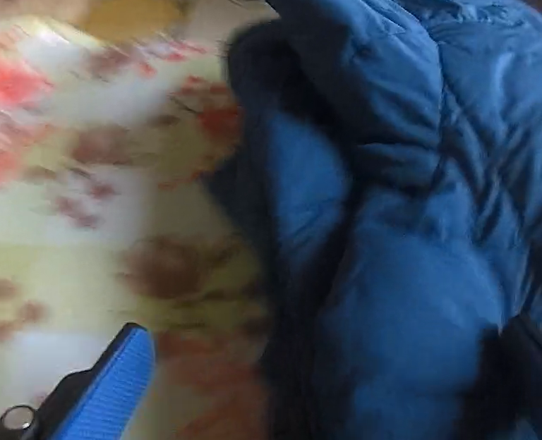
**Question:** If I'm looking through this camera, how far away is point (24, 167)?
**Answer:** 22.1 cm

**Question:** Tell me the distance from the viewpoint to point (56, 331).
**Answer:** 16.0 cm

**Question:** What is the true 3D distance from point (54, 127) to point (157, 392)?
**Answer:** 18.1 cm

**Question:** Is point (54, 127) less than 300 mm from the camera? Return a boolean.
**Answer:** True

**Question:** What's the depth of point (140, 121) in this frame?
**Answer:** 25.4 cm

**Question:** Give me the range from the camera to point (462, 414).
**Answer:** 9.3 cm

